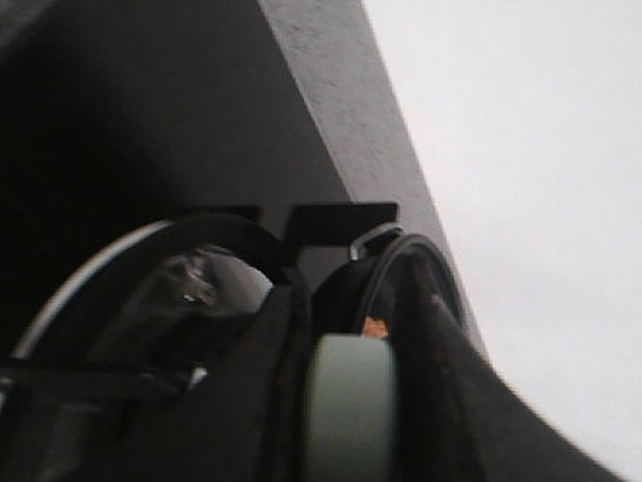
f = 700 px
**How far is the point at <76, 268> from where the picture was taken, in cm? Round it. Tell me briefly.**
Looking through the camera, the point at <76, 268> is about 22 cm away.

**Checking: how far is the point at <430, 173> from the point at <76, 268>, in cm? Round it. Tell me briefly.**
Straight-line distance, the point at <430, 173> to the point at <76, 268>: 32 cm.

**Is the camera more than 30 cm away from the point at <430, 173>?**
Yes

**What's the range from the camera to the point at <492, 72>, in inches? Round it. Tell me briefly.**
The range from the camera to the point at <492, 72> is 16 in.

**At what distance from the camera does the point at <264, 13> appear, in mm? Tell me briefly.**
The point at <264, 13> has a depth from the camera of 312 mm.

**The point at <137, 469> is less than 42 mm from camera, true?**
No

